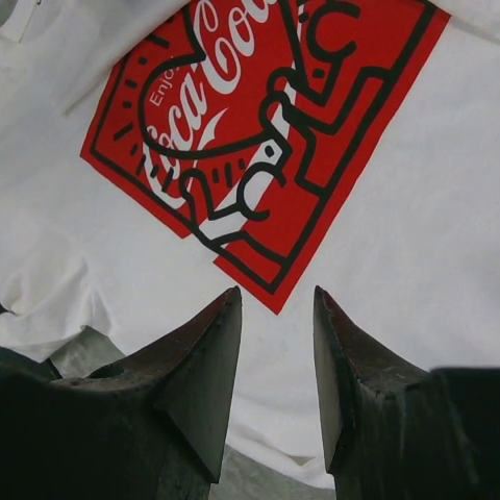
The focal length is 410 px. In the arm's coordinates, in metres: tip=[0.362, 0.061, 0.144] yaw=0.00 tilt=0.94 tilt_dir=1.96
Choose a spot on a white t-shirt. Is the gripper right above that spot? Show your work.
White t-shirt: pixel (392, 156)
Where the gripper would land: (376, 271)
Offset right in the image ≈ 0.010 m
Offset up in the image ≈ 0.073 m
Image right, in the arm's axes = (cos(yaw), sin(yaw)) = (cos(0.00), sin(0.00)) = (1.000, 0.000)
Image up, in the arm's axes = (-sin(yaw), cos(yaw)) = (0.000, 1.000)
Move = offset right × image right + offset up × image up = 0.010 × (1.000, 0.000) + 0.073 × (0.000, 1.000) = (0.010, 0.073) m
Goal = tip + move = (0.362, 0.061) + (0.010, 0.073) = (0.372, 0.134) m
Distance to move = √(0.010² + 0.073²) = 0.074 m
Lined up (within 0.02 m)? 0.074 ≥ 0.02, so no
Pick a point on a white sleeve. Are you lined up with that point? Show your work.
White sleeve: pixel (38, 273)
Where the gripper would land: (376, 271)
Offset right in the image ≈ -0.341 m
Offset up in the image ≈ -0.016 m
Image right, in the arm's axes = (cos(yaw), sin(yaw)) = (cos(0.00), sin(0.00)) = (1.000, 0.000)
Image up, in the arm's axes = (-sin(yaw), cos(yaw)) = (0.000, 1.000)
Move = offset right × image right + offset up × image up = -0.341 × (1.000, 0.000) + (-0.016) × (0.000, 1.000) = (-0.341, -0.016) m
Goal = tip + move = (0.362, 0.061) + (-0.341, -0.016) = (0.021, 0.045) m
Distance to move = √((-0.341)² + (-0.016)²) = 0.341 m
Lined up (within 0.02 m)? 0.341 ≥ 0.02, so no
